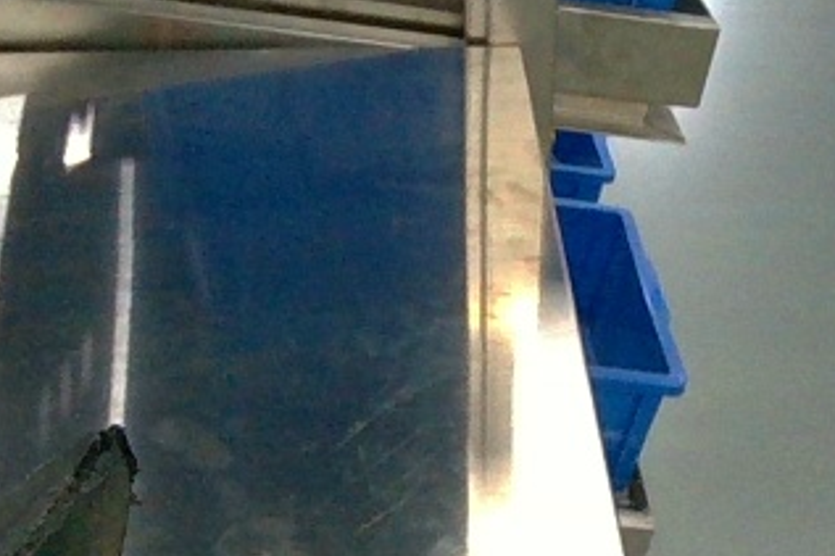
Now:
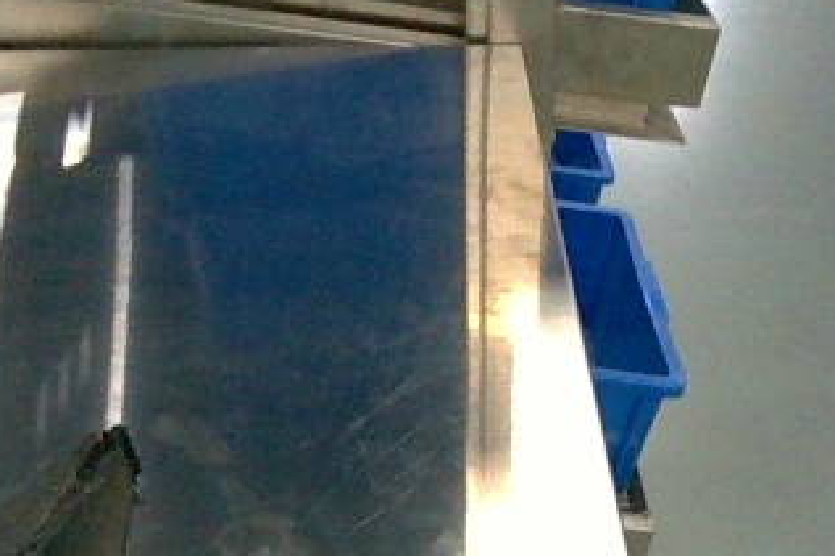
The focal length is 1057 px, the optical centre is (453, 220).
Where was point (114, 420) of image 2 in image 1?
[114, 423]
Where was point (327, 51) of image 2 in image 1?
[327, 52]
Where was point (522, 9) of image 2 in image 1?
[521, 9]
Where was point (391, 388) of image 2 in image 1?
[390, 392]
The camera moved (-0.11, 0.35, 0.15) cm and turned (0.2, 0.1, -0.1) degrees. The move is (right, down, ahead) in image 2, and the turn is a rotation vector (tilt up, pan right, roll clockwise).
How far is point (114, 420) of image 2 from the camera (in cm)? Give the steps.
Same point in image 1: (114, 423)
Lens distortion: small
Without the rotation = (114, 423) rotated by (-0.2, -0.1, 0.1) degrees = (111, 426)
Parallax in y = 426 - 420 = 6 px, too small to triangulate
Estimated depth ~ 40.4 cm
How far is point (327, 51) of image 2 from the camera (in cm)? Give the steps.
Same point in image 1: (327, 52)
Lens distortion: small
Without the rotation = (327, 52) rotated by (-0.2, -0.1, 0.1) degrees = (325, 56)
Parallax in y = 56 - 51 = 5 px, too small to triangulate
Estimated depth ~ 74.1 cm
